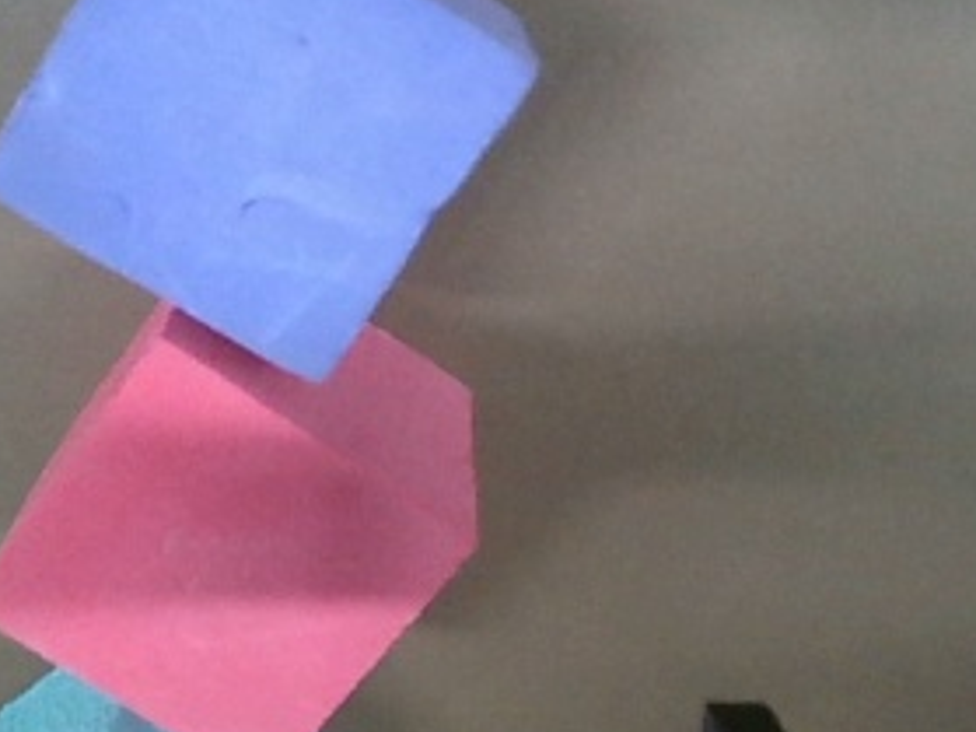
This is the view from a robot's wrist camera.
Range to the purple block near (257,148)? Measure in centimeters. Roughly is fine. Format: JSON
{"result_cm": 19}
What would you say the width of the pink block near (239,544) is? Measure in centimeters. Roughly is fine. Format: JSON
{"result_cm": 6}
